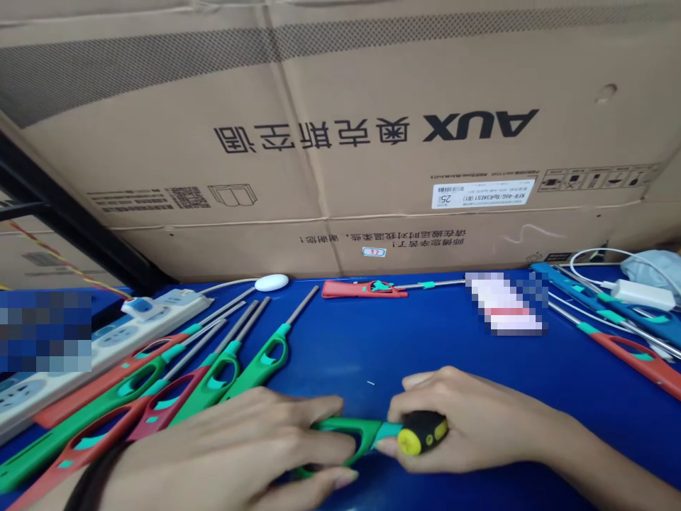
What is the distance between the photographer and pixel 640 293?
0.905ft

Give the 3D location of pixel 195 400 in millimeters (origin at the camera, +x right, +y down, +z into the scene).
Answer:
(-153, 211, 289)

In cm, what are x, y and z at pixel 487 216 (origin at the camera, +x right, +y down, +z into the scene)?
(23.9, -8.3, 32.8)

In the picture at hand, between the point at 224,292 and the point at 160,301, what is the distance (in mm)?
88

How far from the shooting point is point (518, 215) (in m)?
0.319

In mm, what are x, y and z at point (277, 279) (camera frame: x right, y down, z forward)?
(-115, 62, 477)

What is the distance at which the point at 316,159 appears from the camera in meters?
0.313

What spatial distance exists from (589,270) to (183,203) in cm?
77.5

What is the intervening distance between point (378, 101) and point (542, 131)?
201 mm

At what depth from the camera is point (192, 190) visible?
14.98 inches

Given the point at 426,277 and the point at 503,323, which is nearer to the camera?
the point at 503,323

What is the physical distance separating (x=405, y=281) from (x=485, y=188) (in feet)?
0.812

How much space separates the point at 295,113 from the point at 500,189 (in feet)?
0.972

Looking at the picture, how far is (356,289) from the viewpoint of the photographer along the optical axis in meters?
0.406

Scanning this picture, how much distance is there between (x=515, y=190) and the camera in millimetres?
290

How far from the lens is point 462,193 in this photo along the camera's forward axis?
12.05 inches

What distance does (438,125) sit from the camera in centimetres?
25.4

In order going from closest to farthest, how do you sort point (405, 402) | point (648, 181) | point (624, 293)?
point (405, 402) < point (648, 181) < point (624, 293)

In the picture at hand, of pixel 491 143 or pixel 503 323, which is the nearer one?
pixel 491 143

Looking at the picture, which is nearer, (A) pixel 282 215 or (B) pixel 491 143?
(B) pixel 491 143

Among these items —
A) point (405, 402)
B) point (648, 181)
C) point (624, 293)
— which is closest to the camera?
point (405, 402)

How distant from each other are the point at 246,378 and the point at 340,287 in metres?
0.199

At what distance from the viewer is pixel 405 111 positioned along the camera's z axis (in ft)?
0.833
